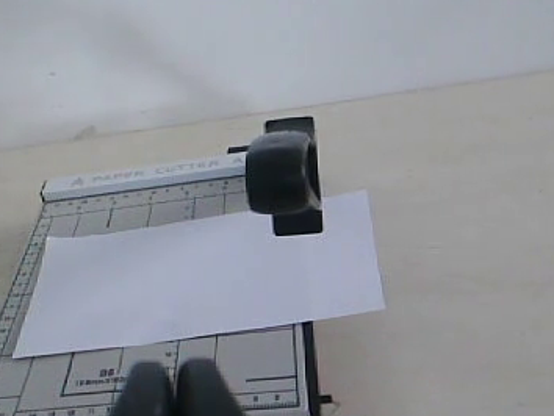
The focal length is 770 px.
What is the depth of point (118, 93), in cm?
68.3
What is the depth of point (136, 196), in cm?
53.7
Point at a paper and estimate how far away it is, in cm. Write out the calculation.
Location: (183, 280)
Edges: (30, 302), (374, 250)
Span in pixels = √((374 − 30)² + (302 − 250)²) = 348 px
True span ≈ 20.5 cm
Depth = focal length × true span ÷ span in pixels = 770 × 20.5 ÷ 348 = 45.4 cm
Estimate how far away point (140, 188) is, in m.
0.543
